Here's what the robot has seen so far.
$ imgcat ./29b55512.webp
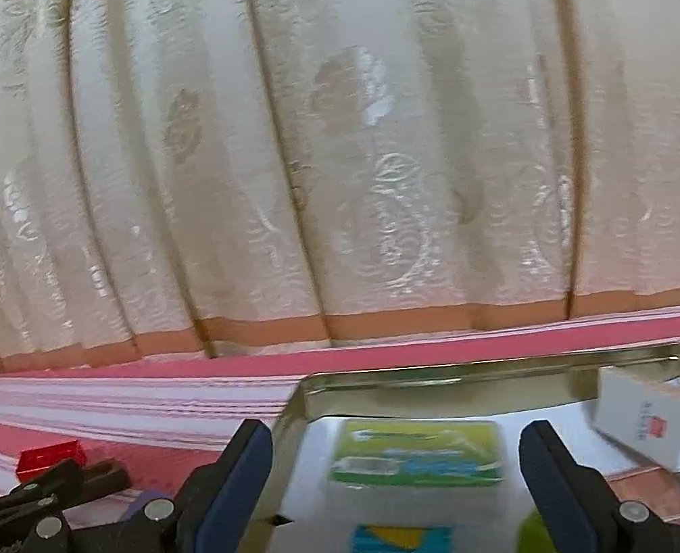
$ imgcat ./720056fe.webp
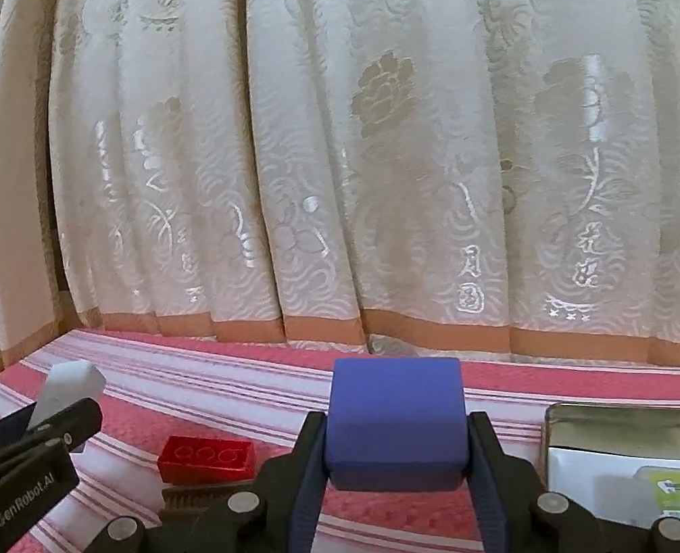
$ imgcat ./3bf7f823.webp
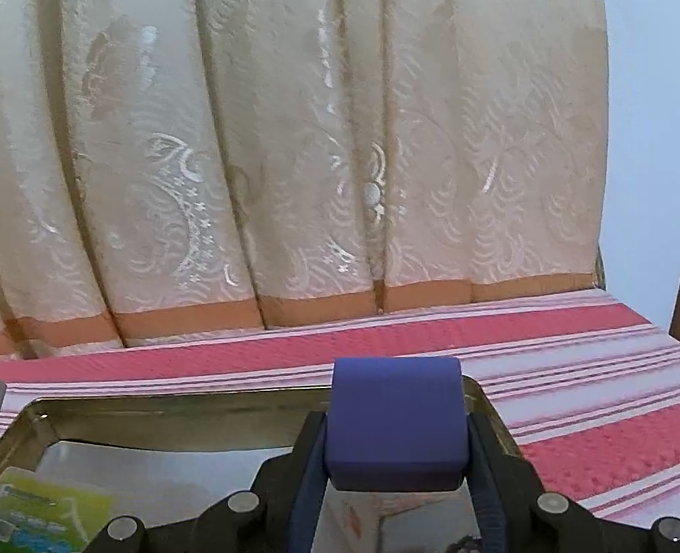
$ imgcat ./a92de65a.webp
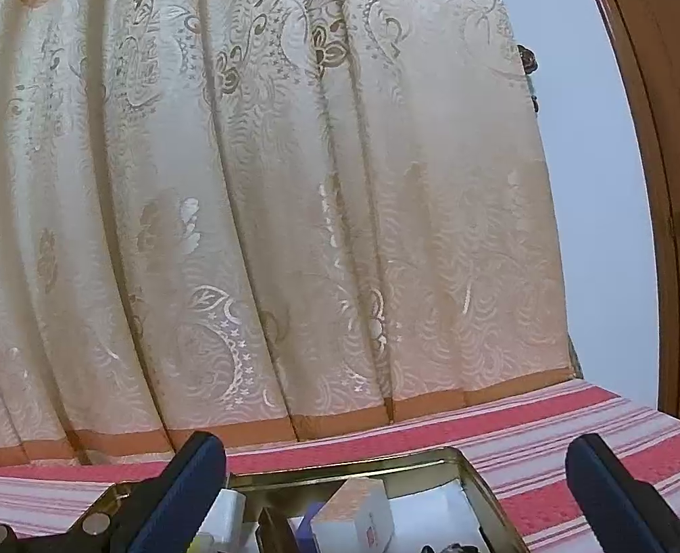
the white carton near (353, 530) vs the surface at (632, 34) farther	the surface at (632, 34)
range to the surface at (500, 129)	443 millimetres
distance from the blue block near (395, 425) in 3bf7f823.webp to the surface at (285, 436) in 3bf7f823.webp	140 millimetres
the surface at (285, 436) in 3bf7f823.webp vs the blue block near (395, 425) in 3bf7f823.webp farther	the surface at (285, 436) in 3bf7f823.webp
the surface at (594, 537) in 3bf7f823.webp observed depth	53 millimetres
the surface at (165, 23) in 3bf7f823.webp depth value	275 millimetres
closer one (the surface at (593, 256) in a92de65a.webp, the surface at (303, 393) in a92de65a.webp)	the surface at (303, 393) in a92de65a.webp
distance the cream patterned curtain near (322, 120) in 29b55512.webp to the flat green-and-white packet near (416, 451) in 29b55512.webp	326 millimetres
